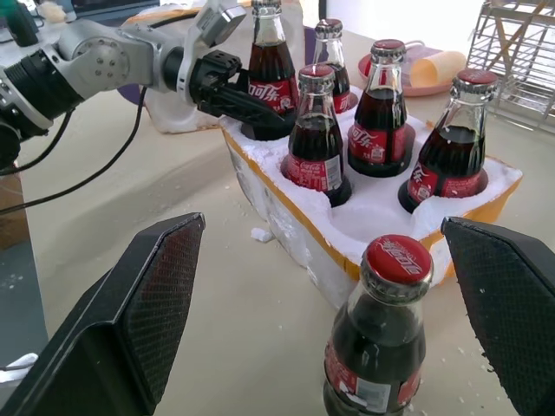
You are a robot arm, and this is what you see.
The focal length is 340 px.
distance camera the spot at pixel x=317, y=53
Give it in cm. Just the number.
36.8

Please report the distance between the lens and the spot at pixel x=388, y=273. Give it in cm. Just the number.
14.8

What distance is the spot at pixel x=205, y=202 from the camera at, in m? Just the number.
0.438

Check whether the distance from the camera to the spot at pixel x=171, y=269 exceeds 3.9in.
no

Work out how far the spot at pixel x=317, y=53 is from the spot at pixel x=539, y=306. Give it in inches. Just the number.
14.0

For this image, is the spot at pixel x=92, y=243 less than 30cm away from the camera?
no

